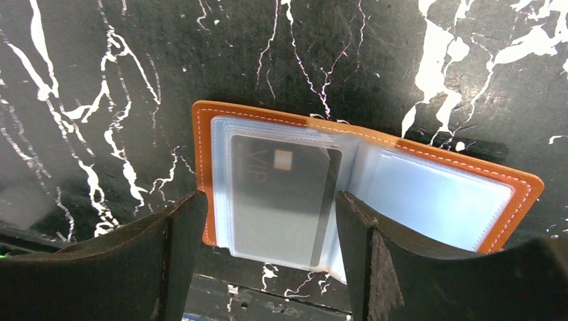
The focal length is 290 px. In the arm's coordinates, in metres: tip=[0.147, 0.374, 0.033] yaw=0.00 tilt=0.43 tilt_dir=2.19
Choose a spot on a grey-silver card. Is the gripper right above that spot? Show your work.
Grey-silver card: pixel (285, 172)
Where the gripper would land: (272, 190)
Offset right in the image ≈ 0.006 m
Offset up in the image ≈ 0.012 m
Image right, in the arm's axes = (cos(yaw), sin(yaw)) = (cos(0.00), sin(0.00)) = (1.000, 0.000)
Image up, in the arm's axes = (-sin(yaw), cos(yaw)) = (0.000, 1.000)
Move = offset right × image right + offset up × image up = 0.006 × (1.000, 0.000) + 0.012 × (0.000, 1.000) = (0.006, 0.012) m
New position = tip + move = (0.147, 0.374) + (0.006, 0.012) = (0.153, 0.386) m
Length of the move = √(0.006² + 0.012²) = 0.013 m
Lined up (within 0.02 m)? 0.013 < 0.02, so yes
